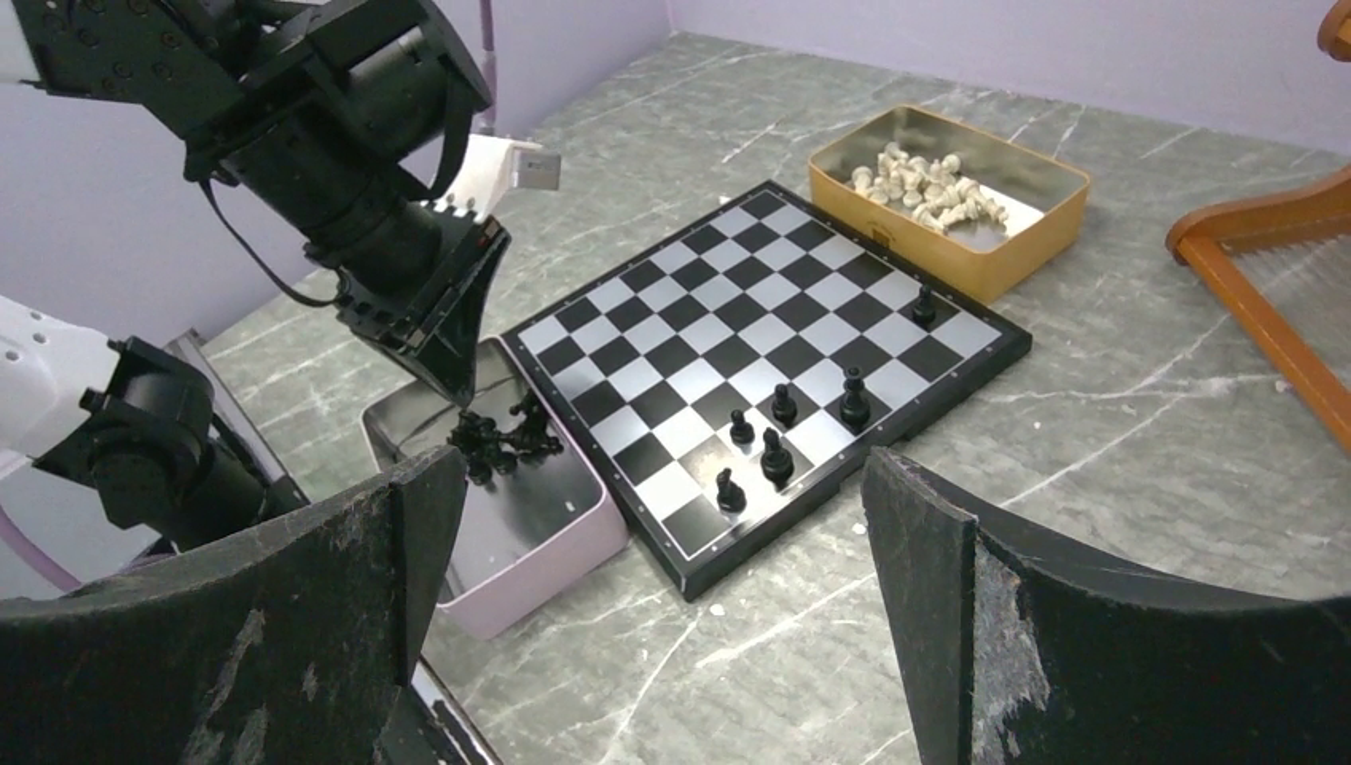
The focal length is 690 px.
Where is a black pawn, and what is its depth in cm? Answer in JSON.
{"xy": [728, 493], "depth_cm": 41.0}
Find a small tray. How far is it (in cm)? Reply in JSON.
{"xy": [982, 255], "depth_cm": 46.3}
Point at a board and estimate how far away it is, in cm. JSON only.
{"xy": [762, 302], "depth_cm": 52.5}
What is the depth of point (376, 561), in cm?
10.9
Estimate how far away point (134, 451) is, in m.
0.391
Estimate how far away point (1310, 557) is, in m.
0.341
